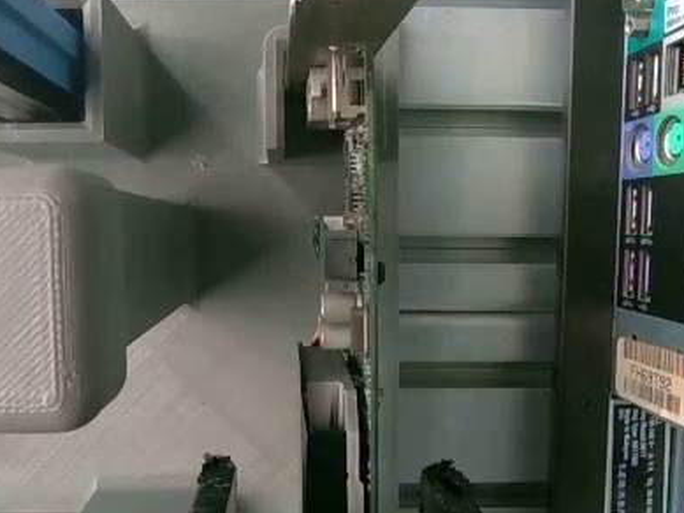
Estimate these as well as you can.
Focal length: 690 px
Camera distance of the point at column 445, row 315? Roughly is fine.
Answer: 22 centimeters
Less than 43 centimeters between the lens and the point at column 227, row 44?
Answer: Yes
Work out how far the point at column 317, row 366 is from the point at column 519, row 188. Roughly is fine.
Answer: 10 centimeters
